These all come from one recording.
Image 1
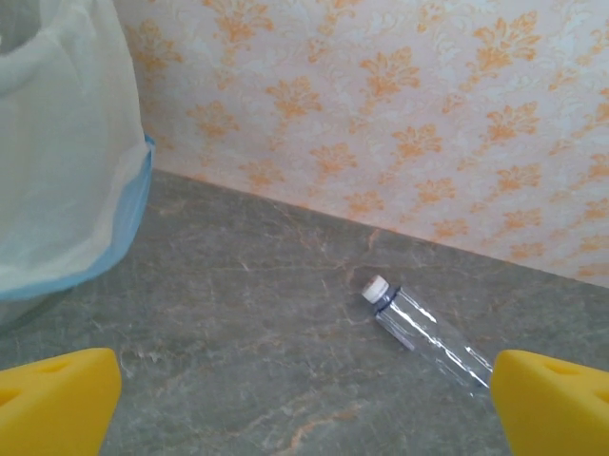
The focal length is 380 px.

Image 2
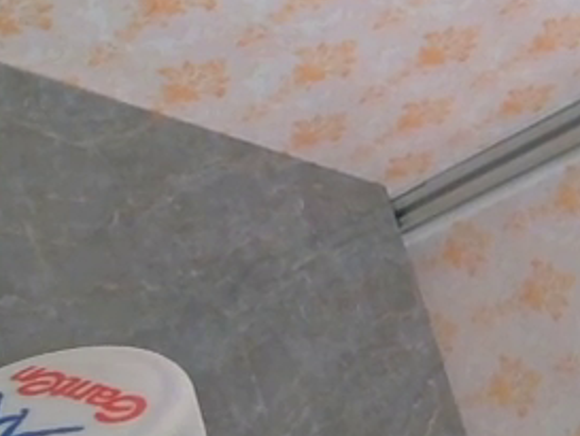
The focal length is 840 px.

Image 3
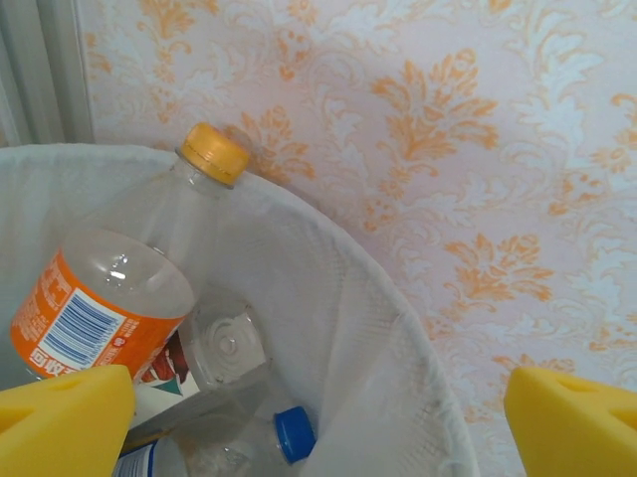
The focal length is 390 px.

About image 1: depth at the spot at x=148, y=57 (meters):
0.347
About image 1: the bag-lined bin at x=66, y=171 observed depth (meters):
0.187
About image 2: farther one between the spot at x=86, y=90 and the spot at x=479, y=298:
spot at x=479, y=298
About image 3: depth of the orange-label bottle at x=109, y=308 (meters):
0.175
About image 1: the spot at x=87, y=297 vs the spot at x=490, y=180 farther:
spot at x=490, y=180
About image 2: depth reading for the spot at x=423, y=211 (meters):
0.835
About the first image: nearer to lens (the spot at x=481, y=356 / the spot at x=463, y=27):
spot at x=463, y=27
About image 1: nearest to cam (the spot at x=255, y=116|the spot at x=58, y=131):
spot at x=58, y=131
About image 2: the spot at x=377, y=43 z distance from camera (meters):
0.587
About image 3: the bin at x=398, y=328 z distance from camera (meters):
0.171
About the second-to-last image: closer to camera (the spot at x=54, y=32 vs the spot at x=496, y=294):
spot at x=54, y=32
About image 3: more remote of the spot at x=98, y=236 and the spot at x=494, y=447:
spot at x=494, y=447
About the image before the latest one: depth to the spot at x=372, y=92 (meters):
0.645
